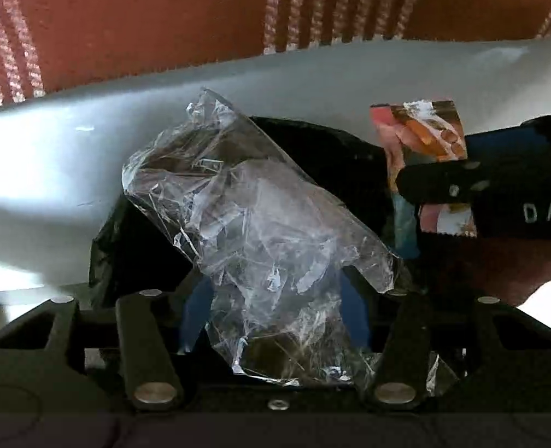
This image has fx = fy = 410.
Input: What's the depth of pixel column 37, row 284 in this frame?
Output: Approximately 58.2 centimetres.
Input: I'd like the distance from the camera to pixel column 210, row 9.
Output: Approximately 17.7 centimetres.
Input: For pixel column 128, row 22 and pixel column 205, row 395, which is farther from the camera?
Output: Pixel column 128, row 22.
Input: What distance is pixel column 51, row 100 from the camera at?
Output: Approximately 26.8 centimetres.
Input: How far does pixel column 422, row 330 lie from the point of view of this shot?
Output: Approximately 8.1 centimetres.
